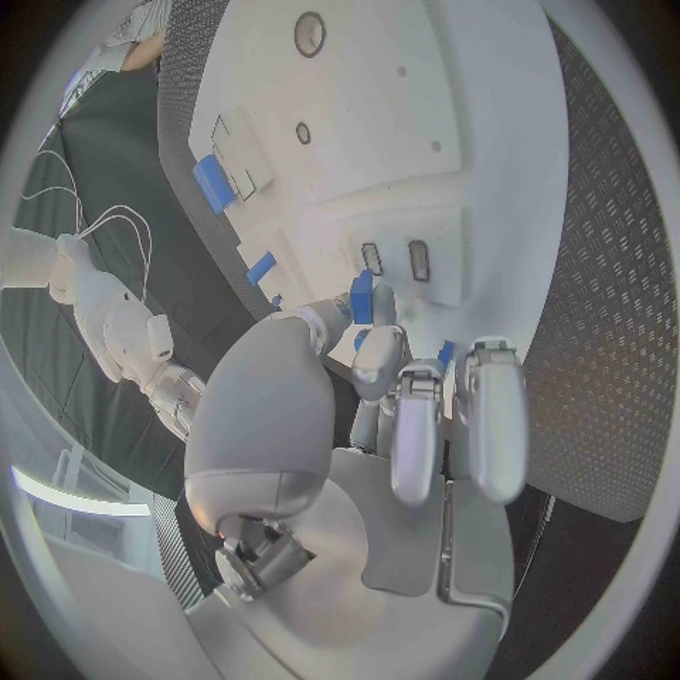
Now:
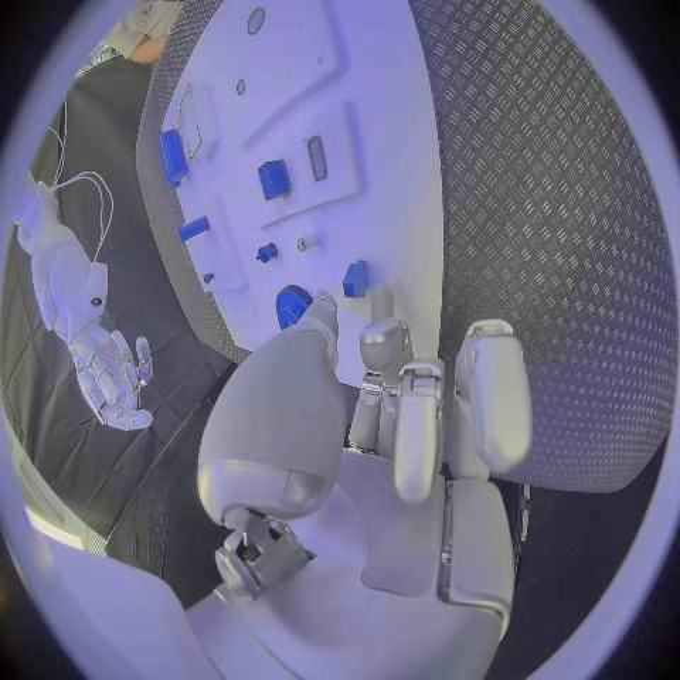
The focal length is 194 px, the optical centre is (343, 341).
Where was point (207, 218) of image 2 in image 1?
[272, 255]
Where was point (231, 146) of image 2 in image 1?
[295, 194]
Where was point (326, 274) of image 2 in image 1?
[412, 335]
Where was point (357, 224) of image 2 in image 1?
[451, 318]
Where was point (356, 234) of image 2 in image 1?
[448, 323]
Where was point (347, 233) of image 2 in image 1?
[439, 319]
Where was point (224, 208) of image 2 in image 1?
[292, 249]
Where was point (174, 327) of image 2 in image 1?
[227, 306]
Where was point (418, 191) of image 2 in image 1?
[514, 318]
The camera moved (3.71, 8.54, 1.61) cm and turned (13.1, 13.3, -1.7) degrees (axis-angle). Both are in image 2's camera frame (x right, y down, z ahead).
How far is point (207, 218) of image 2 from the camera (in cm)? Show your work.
Same point in image 1: (272, 255)
Lens distortion: too large to triangulate
Depth ~ 19.0 cm
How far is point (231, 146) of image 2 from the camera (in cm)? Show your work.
Same point in image 1: (295, 194)
Lens distortion: too large to triangulate
Depth ~ 13.4 cm
